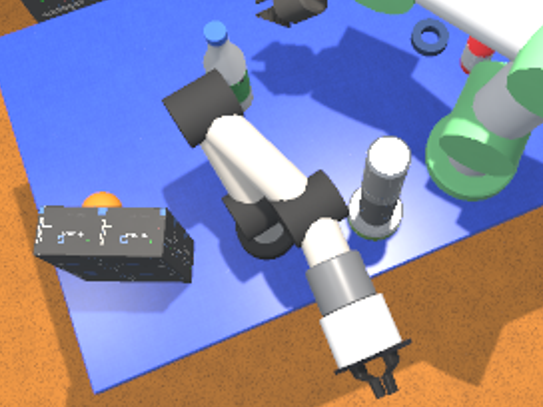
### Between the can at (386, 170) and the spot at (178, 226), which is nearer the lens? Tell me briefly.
the can at (386, 170)

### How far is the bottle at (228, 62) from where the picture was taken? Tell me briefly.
About 41.3 in from the camera.

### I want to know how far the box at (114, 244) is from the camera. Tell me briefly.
Looks like 37.2 in.

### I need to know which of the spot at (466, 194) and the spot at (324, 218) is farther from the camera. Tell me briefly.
I'd go with the spot at (466, 194).

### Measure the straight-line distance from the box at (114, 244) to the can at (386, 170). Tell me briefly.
They're about 13.7 in apart.

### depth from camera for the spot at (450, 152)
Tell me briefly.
I'd say 40.1 in.

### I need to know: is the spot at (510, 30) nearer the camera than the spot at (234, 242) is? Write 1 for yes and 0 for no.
1

